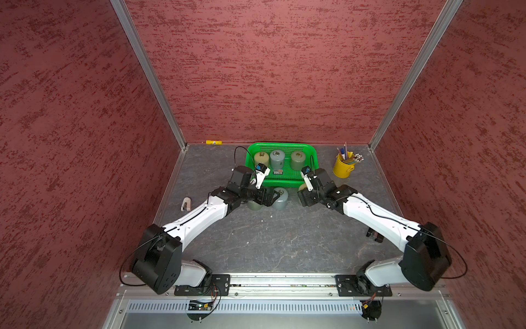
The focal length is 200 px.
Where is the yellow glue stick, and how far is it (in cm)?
(215, 142), 124.3 cm
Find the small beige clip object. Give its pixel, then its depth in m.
(186, 201), 0.960 m
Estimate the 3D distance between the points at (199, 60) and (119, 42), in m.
0.28
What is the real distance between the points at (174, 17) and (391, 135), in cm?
116.3
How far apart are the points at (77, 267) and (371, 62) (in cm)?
130.1
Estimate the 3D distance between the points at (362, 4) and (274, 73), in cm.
40.4
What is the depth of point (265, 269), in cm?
79.2
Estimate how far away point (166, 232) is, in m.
0.45
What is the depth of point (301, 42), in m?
0.81
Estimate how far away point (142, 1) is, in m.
0.72
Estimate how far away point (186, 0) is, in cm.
71.4
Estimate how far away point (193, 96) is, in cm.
101.5
